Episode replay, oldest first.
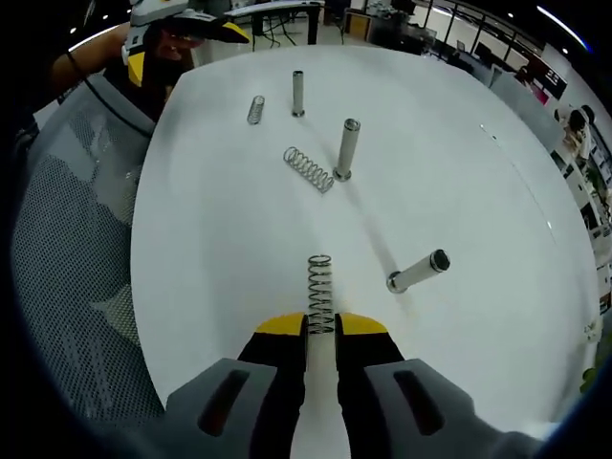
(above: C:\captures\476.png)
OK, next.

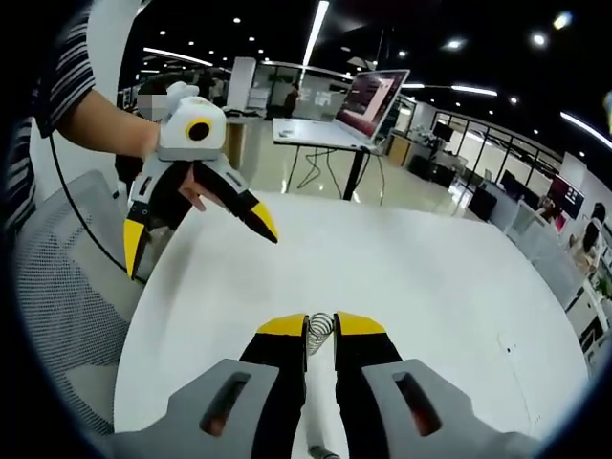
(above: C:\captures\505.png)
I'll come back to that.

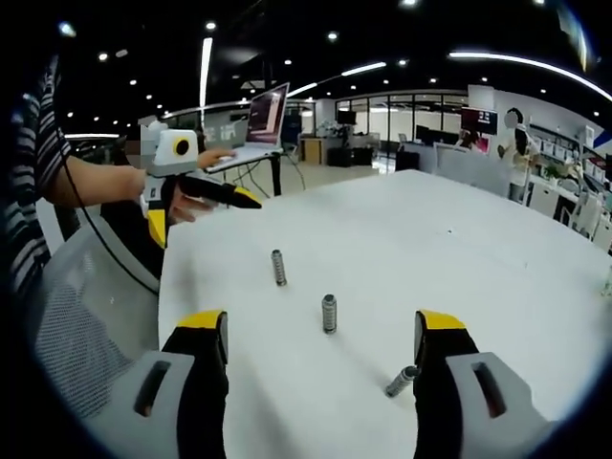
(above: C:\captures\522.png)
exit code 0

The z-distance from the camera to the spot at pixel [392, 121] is five thousand ninety-five millimetres.
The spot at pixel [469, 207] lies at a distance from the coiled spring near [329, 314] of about six hundred forty-five millimetres.
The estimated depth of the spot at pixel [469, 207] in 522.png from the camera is five hundred forty-nine millimetres.
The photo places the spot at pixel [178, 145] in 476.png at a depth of one hundred ninety-seven millimetres.
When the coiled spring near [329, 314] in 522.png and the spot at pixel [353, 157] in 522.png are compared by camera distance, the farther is the spot at pixel [353, 157] in 522.png.
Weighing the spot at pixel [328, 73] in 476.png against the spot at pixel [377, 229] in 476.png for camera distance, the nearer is the spot at pixel [377, 229] in 476.png.
